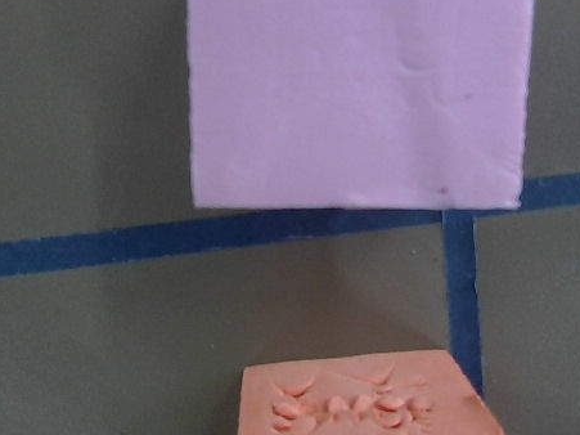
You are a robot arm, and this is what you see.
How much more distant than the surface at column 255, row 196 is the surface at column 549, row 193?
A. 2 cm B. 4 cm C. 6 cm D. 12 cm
C
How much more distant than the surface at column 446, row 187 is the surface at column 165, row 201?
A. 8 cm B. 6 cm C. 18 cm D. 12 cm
B
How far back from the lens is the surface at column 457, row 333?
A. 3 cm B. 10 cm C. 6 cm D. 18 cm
D
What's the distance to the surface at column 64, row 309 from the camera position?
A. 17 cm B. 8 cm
A
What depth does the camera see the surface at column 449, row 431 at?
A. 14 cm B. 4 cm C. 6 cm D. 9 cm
A
